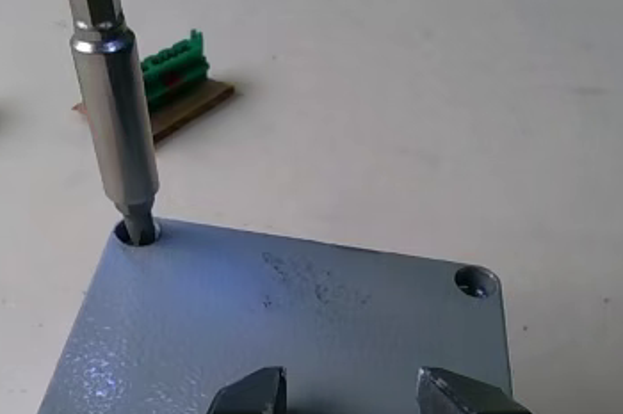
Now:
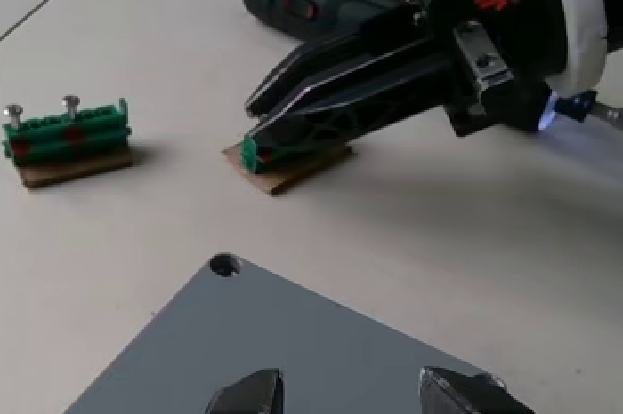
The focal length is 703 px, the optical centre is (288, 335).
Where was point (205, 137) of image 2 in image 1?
[46, 95]
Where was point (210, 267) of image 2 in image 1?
moved
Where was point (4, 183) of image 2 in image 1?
out of view
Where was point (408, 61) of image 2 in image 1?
moved
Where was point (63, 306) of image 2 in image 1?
out of view
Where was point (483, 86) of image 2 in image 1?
moved
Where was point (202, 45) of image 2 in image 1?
out of view
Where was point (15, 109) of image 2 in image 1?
out of view
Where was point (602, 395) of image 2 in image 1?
[563, 355]
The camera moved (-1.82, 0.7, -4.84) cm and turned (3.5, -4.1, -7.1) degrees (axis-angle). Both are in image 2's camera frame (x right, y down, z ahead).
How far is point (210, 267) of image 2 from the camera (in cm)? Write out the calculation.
In image 1: it moved, so can't triangulate
Estimated depth ≈ 17.1 cm
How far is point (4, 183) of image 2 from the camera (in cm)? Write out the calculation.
In image 1: out of view, so can't triangulate
Estimated depth ≈ 26.4 cm
